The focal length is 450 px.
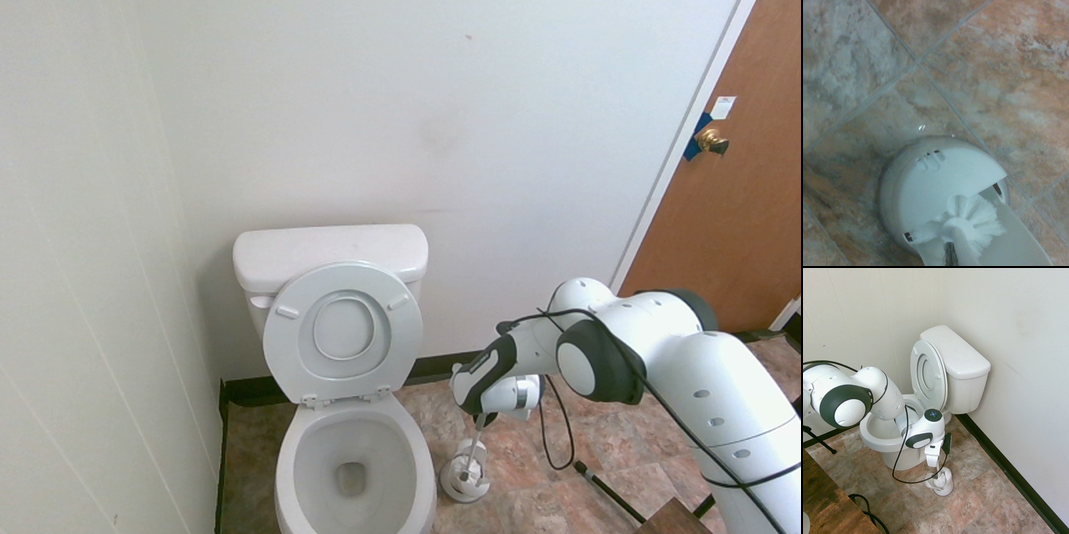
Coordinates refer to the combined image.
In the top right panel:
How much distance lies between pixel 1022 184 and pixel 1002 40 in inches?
5.10

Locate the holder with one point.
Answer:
[936, 181]

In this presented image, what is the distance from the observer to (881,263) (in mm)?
389

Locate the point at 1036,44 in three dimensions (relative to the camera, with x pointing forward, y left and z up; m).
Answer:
(0.415, -0.089, 0.079)

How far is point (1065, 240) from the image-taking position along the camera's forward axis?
0.406 m

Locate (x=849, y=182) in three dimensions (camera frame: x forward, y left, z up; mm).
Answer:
(393, 77, -44)

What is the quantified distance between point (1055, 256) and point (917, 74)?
0.204 m

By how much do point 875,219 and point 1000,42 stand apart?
0.193 meters

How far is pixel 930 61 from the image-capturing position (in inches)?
15.92

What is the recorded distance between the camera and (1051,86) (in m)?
0.412

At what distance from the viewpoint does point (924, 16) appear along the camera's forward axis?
409 millimetres

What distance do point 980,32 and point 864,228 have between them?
0.204m

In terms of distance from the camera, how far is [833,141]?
392 millimetres

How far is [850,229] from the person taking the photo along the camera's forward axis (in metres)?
0.390

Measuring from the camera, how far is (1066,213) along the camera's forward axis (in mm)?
408
